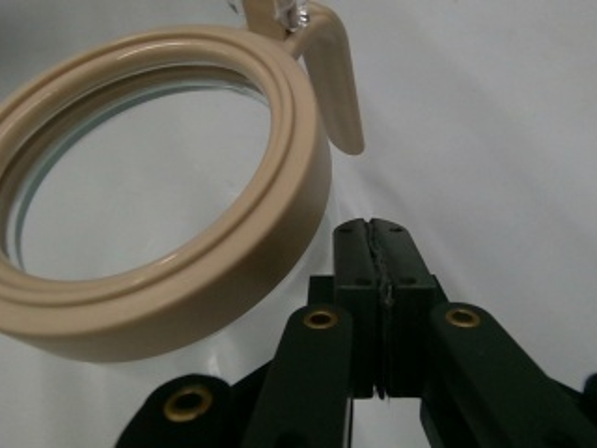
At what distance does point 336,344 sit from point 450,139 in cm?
15.0

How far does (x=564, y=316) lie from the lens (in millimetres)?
138

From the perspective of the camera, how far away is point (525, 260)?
151 millimetres

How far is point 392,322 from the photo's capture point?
75mm

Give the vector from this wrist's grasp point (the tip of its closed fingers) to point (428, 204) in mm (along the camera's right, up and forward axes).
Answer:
(38, 17, 59)

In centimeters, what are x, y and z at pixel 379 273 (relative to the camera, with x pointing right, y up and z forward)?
(1.7, -1.0, 8.4)

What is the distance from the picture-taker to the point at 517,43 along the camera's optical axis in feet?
0.681

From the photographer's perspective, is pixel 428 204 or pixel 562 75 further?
pixel 562 75

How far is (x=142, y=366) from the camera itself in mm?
159

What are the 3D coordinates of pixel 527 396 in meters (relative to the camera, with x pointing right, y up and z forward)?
(0.029, -0.022, 0.049)

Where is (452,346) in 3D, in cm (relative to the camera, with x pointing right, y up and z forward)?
(2.4, -1.9, 6.1)

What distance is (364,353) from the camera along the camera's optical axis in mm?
76

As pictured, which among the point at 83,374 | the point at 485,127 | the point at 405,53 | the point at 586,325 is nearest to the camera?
the point at 586,325

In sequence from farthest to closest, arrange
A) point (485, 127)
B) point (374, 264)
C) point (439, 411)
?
point (485, 127), point (374, 264), point (439, 411)

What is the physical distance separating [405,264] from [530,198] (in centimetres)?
11.1

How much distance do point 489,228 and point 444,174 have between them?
1.25 inches

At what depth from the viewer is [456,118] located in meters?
0.190

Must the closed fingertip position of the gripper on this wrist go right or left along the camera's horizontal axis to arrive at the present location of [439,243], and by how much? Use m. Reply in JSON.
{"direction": "right", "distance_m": 0.039}

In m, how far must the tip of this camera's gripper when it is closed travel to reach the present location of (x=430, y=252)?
0.060

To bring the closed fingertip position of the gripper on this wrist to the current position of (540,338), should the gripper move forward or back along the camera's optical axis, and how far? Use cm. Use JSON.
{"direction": "forward", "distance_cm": 2.5}

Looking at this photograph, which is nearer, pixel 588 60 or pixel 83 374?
pixel 83 374

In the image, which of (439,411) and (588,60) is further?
(588,60)

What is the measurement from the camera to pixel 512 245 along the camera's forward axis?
15.5 centimetres

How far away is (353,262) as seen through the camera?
87 millimetres

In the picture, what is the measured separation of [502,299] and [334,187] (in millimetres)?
84

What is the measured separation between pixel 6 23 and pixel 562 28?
1.157 ft
